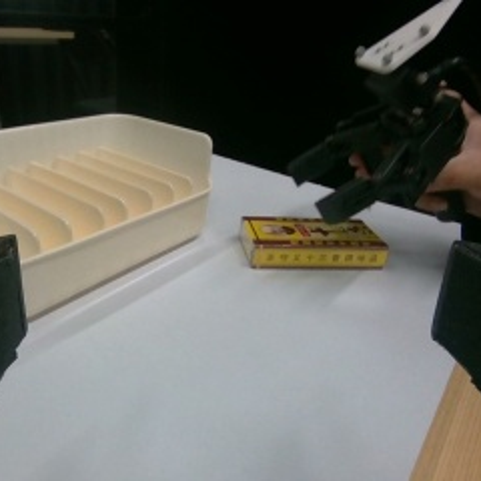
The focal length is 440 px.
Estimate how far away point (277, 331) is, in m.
0.300
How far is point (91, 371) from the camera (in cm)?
25.5
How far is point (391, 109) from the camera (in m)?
0.344
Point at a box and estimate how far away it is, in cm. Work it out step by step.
Position in the image: (313, 243)
Opposite edges: (243, 242), (383, 242)
Span in the image = 383 − 243 = 140 px
Actual span ≈ 12.5 cm
Distance from the camera = focal length × actual span ÷ span in the image = 440 × 12.5 ÷ 140 = 39.3 cm
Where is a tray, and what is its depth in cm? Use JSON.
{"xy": [115, 235], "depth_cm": 31.4}
